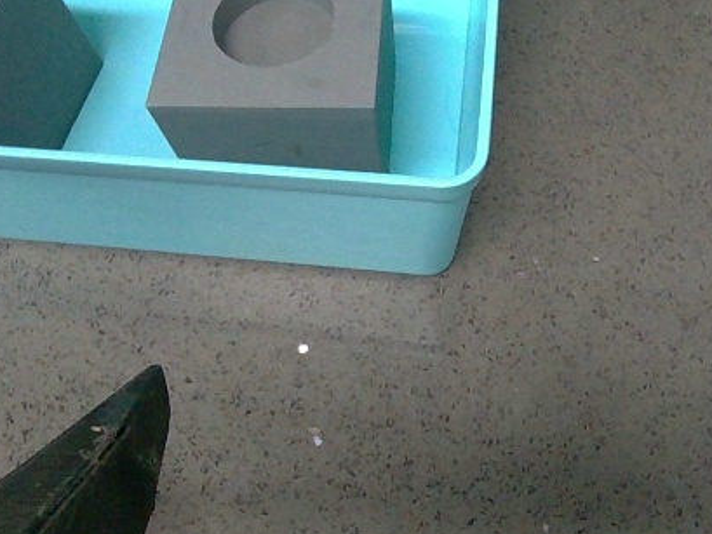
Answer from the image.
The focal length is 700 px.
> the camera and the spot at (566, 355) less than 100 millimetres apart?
no
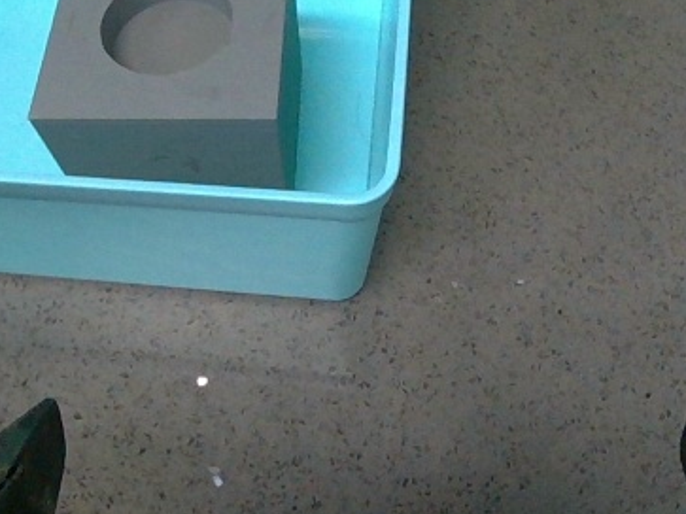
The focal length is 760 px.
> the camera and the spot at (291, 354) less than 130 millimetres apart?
no
